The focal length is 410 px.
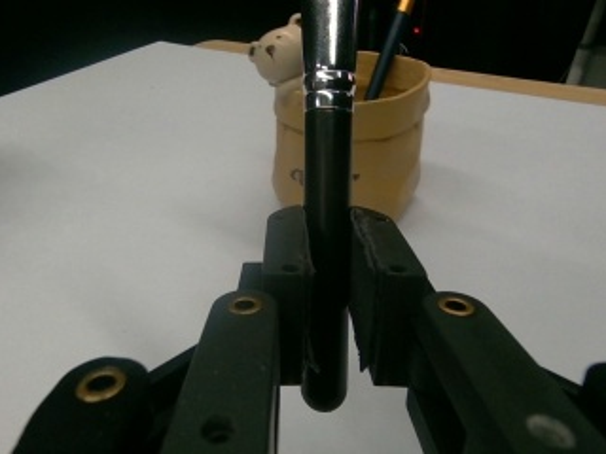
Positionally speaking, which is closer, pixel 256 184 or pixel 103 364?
pixel 103 364

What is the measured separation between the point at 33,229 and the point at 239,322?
0.256m

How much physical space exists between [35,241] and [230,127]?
0.175 metres

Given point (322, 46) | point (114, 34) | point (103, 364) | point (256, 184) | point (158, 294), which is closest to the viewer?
point (103, 364)

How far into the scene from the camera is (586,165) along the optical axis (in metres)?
0.264

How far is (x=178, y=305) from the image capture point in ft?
0.652

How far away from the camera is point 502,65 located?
5.119 feet

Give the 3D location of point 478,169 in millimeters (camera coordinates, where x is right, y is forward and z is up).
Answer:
(114, 270, 37)

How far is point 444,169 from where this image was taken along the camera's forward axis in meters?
0.274

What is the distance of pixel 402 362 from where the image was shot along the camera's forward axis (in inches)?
2.94

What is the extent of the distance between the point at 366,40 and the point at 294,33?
1.576m

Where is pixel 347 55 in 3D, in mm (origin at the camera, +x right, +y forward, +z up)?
(9, 85, 35)

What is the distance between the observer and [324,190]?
0.278 ft

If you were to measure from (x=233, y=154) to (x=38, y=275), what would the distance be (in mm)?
156

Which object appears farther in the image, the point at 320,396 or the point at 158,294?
the point at 158,294

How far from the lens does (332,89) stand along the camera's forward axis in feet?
0.277

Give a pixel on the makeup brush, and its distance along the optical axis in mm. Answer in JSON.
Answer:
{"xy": [326, 190], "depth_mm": 85}

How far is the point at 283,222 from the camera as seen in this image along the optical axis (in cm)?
8.5
